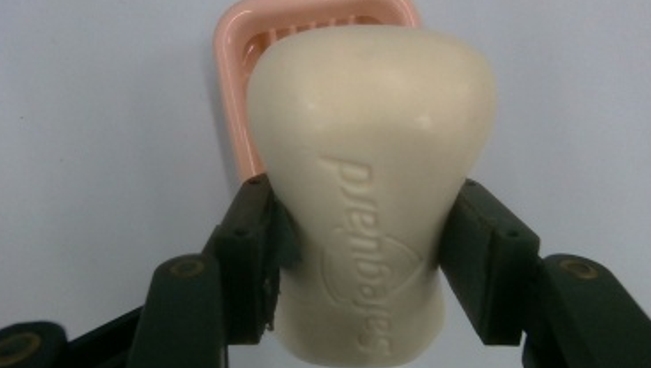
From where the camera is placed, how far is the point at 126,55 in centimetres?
16.8

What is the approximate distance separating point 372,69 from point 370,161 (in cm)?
1.8

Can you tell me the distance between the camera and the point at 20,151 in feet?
0.535

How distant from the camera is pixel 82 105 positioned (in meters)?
0.166

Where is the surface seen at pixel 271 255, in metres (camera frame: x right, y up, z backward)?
(-0.012, -0.016, -0.084)

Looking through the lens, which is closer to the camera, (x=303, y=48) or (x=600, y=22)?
(x=303, y=48)

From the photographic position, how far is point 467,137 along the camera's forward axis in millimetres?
80

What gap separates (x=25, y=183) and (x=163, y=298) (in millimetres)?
147

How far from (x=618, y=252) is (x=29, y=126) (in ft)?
0.975

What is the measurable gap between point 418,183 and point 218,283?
0.044 meters

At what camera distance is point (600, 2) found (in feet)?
0.665

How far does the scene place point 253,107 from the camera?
0.273 feet

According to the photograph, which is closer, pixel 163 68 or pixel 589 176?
pixel 163 68

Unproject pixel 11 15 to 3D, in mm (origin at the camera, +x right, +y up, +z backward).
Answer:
(-135, 73, -161)

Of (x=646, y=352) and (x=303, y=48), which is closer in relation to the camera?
(x=646, y=352)

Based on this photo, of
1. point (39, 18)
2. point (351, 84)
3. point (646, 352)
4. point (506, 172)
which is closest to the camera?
point (646, 352)

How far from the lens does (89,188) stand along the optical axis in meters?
0.168

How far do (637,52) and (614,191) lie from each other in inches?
3.03

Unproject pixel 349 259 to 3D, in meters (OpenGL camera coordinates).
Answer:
(0.005, -0.017, -0.086)

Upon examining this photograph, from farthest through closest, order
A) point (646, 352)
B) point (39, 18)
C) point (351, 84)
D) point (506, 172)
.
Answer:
point (506, 172), point (39, 18), point (351, 84), point (646, 352)

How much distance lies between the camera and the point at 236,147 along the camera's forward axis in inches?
5.98

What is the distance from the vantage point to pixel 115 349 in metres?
0.066

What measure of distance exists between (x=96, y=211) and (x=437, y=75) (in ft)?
0.519
